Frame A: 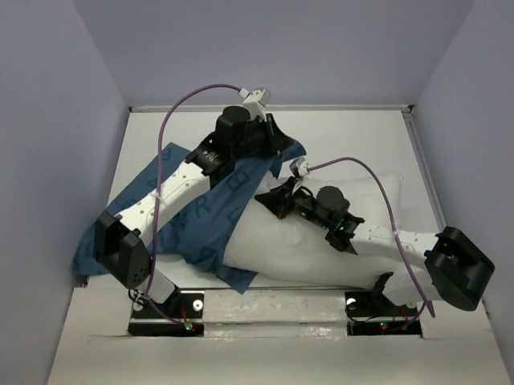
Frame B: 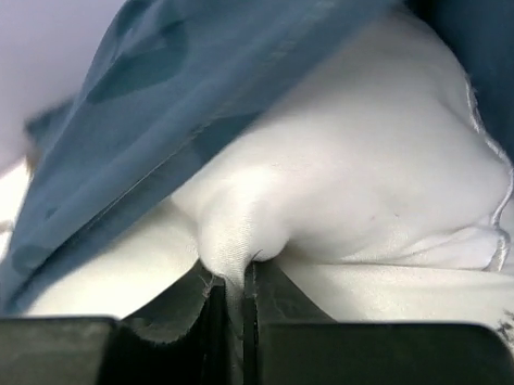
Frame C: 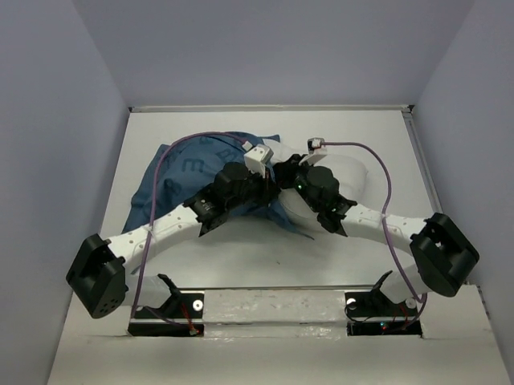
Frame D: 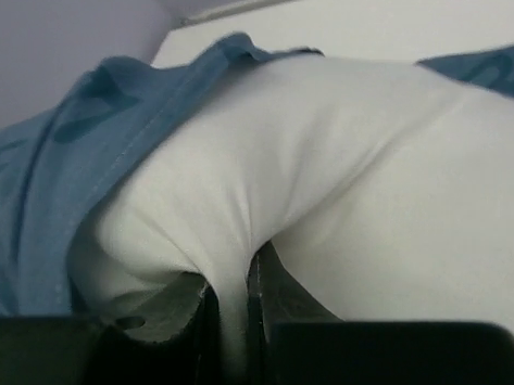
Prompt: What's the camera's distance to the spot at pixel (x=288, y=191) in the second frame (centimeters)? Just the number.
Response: 13.3

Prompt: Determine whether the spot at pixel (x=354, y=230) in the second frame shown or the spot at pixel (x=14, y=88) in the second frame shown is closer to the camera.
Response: spot at pixel (x=354, y=230) in the second frame shown

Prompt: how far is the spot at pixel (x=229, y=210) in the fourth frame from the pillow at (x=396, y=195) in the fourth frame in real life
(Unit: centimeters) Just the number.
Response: 9.5

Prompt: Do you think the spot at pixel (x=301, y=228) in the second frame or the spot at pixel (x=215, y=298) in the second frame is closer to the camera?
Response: spot at pixel (x=215, y=298) in the second frame

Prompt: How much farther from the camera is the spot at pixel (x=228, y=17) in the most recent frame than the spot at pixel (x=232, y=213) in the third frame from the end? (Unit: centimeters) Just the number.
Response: 54.1

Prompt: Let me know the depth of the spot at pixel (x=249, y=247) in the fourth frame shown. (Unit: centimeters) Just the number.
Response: 11.8

